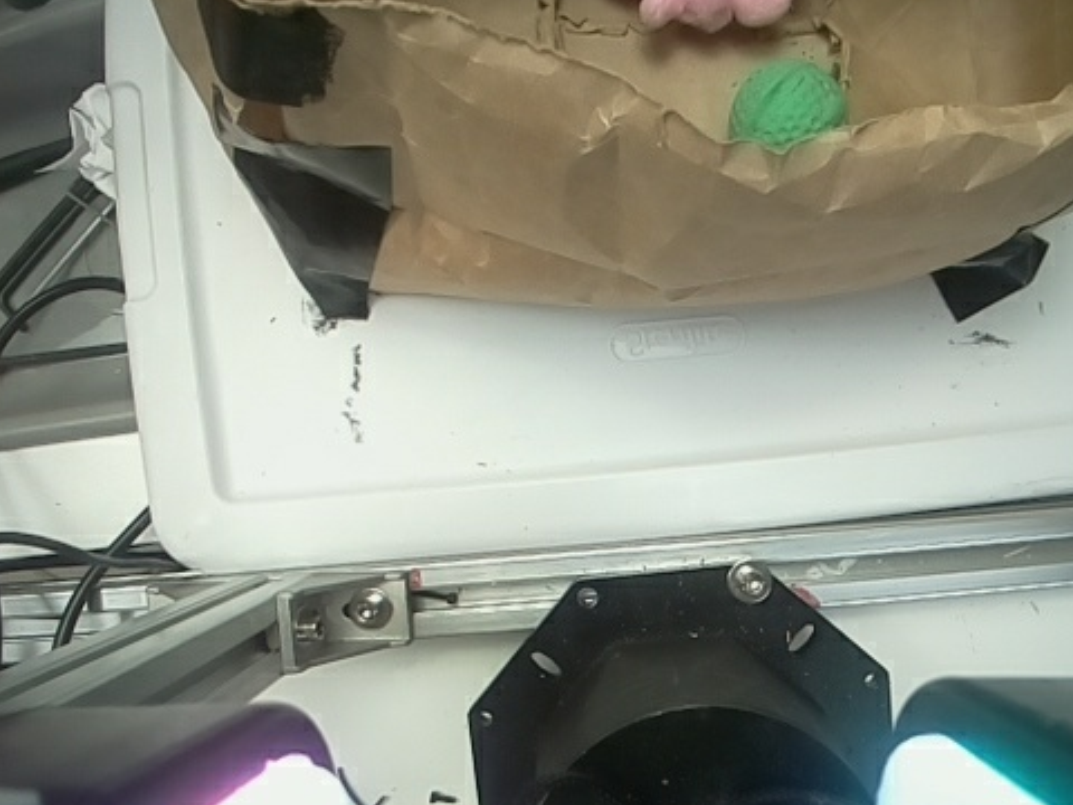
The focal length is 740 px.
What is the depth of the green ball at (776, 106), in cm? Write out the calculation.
Actual span ~ 3.8 cm
Endpoints: (729, 129), (835, 80)
Span in pixels = sqrt((835 - 729)**2 + (129 - 80)**2) = 117 px
Depth = focal length * actual span / span in pixels = 740 * 3.8 / 117 = 24.0 cm
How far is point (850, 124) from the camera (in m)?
0.269
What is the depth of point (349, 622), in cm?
27.6
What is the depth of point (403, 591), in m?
0.276
